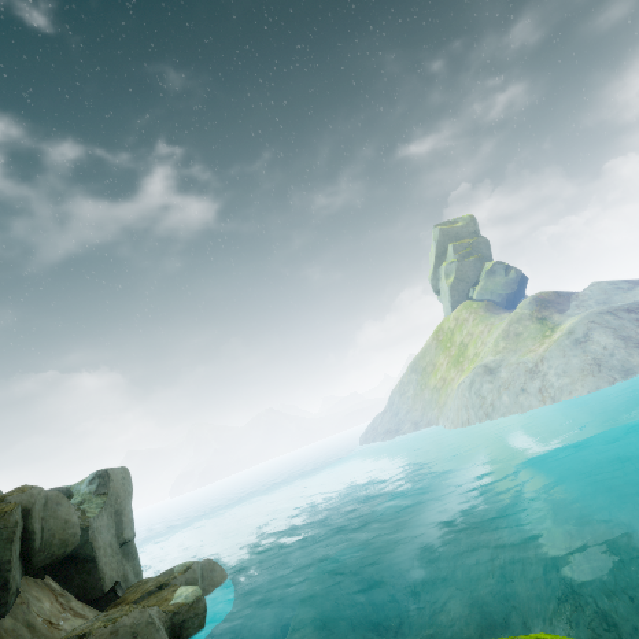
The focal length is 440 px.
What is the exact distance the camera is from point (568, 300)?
4049 centimetres

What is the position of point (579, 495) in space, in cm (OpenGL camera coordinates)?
(1226, -828, -2245)

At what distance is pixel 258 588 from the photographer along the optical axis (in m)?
42.0

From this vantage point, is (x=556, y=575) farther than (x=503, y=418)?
No

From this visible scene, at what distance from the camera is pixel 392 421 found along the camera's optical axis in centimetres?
6028

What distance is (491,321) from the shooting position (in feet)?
169

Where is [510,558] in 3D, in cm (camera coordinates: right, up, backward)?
(911, -1143, -2269)

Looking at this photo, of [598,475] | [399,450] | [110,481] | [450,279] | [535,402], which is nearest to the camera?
[110,481]

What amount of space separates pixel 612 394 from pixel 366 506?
26.5 meters

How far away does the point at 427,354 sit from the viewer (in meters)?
61.5

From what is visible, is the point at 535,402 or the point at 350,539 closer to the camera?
the point at 535,402

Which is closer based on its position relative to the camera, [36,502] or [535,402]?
[36,502]

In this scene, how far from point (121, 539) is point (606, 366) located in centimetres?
2917

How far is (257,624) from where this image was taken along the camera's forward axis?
120 feet

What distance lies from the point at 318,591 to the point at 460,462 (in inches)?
564

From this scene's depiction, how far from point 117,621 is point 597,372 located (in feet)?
97.8

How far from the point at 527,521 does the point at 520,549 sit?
4.25 ft

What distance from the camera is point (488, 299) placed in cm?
5786

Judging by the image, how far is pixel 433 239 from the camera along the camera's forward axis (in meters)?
67.8

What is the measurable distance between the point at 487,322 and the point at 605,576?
34.7 m

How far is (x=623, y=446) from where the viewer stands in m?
23.9

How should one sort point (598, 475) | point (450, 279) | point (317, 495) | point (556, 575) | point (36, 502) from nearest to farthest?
1. point (36, 502)
2. point (556, 575)
3. point (598, 475)
4. point (317, 495)
5. point (450, 279)

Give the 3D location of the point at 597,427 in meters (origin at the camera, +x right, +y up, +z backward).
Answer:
(14.98, -5.74, -25.49)
